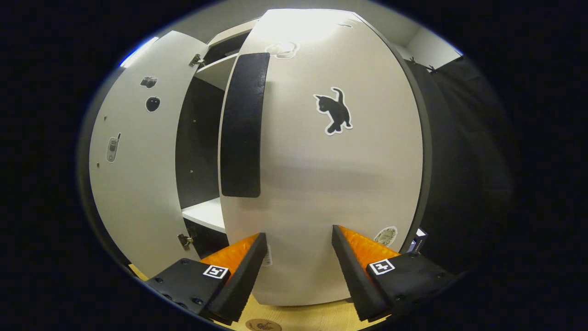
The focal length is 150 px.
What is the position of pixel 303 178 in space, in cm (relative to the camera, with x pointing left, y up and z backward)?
(-1.0, -1.1, -16.2)

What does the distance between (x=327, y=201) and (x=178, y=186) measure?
1.262 feet

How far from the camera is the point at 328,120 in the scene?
0.159 m

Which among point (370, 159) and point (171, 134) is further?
point (171, 134)

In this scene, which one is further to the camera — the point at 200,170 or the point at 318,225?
the point at 200,170

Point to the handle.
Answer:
[241, 124]

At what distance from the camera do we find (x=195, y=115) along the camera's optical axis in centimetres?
35.2

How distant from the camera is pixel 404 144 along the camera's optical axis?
161mm

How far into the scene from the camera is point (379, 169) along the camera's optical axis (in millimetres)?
164

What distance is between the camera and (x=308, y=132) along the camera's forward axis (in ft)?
0.523

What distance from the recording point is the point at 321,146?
0.161m

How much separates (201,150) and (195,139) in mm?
47

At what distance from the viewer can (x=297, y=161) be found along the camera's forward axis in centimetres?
16.1

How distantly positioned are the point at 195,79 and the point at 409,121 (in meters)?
0.568

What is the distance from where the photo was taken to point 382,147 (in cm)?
16.2

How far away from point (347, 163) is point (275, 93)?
128 mm

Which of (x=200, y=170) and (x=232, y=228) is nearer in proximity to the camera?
(x=232, y=228)

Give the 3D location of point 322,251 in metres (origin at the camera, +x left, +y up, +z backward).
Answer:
(-0.038, -0.127, -0.169)
